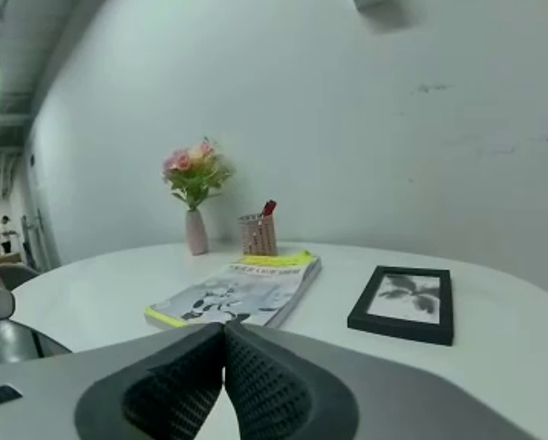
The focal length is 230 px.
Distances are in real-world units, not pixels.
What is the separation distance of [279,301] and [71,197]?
1894 mm

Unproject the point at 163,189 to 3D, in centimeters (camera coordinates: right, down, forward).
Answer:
(-44.1, -12.2, 84.8)

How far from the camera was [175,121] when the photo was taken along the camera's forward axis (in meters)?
0.754

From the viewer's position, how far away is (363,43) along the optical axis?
18.61 inches

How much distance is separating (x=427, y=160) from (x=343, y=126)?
0.678 ft

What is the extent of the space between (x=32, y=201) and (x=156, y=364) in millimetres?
4007

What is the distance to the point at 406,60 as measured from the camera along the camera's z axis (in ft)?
1.466

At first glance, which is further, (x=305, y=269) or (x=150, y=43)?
(x=150, y=43)

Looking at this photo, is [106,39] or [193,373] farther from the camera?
[106,39]

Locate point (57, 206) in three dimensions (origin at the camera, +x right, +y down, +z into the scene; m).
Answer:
(-2.013, -0.111, 1.583)

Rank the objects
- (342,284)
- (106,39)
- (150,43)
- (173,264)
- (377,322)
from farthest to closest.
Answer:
(106,39) > (150,43) > (173,264) > (342,284) > (377,322)

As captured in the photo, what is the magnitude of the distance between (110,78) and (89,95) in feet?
0.972

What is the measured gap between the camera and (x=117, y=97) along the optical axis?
0.886 m

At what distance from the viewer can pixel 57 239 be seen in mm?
1765

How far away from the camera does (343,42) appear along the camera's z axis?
489mm

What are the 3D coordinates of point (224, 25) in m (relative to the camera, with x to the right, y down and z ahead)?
(-0.132, -0.625, 0.593)

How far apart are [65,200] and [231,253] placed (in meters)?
1.837

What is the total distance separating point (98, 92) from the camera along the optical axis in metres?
0.951

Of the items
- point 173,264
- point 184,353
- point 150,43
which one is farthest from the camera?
point 150,43

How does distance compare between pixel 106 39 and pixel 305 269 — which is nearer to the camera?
pixel 305 269

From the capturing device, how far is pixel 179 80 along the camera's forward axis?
0.709 meters

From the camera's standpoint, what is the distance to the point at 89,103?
1015 mm

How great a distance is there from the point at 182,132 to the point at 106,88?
69.8 centimetres
